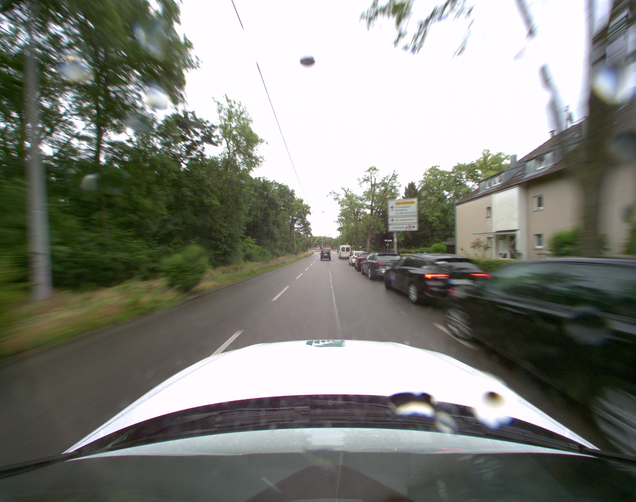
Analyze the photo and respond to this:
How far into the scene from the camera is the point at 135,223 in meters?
14.7

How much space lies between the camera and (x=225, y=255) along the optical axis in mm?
24151

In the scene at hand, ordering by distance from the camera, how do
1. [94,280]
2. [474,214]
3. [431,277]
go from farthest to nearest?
[474,214]
[94,280]
[431,277]

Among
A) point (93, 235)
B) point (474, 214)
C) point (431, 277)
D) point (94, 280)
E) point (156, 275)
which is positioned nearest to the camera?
point (431, 277)

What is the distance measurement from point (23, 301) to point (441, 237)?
41.1 m

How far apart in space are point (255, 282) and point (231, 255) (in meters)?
13.1

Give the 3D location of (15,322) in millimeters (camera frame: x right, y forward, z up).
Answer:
(-4768, 3699, -1124)

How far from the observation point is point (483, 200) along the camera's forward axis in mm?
21653

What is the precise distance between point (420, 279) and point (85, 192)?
18104 mm

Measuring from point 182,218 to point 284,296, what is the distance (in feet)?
47.5

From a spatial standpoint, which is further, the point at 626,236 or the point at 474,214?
the point at 474,214

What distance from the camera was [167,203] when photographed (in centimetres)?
1970

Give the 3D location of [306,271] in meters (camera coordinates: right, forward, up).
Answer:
(-1.19, 17.30, -1.61)

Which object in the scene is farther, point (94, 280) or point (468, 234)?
point (468, 234)

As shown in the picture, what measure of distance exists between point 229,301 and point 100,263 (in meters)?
8.90

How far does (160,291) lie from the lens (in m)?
7.46

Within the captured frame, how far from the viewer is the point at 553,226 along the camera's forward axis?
15.5 m

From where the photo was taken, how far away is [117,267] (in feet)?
40.7

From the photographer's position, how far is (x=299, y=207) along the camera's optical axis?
7574 centimetres

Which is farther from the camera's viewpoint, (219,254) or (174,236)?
(219,254)

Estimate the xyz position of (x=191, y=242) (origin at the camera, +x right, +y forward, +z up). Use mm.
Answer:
(-10404, 18892, 572)

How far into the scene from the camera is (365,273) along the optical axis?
15.5 metres

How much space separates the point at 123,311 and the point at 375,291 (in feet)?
24.5
